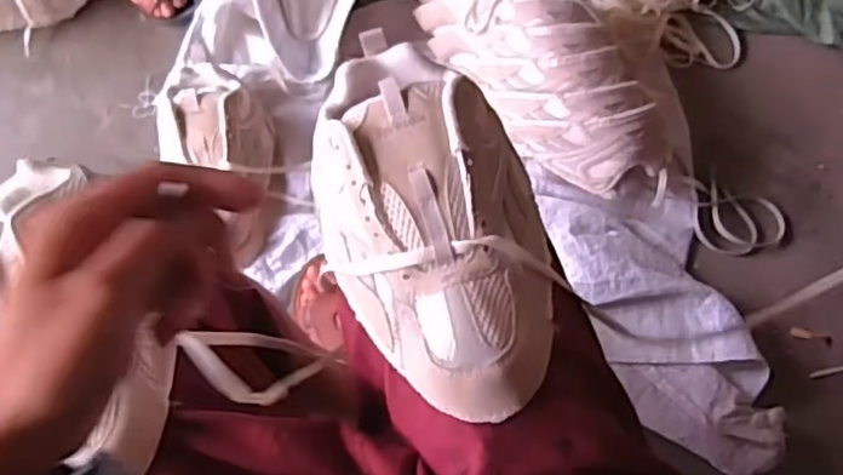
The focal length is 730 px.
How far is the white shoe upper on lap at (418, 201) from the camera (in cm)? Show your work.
Opposite edges: (345, 61), (522, 409)
True size ≈ 24.5 cm
Size in the image = sqrt((522 - 345)^2 + (409 - 61)^2) = 390 px
Distance = focal length * true size / size in the image = 730 * 24.5 / 390 = 45.9 cm
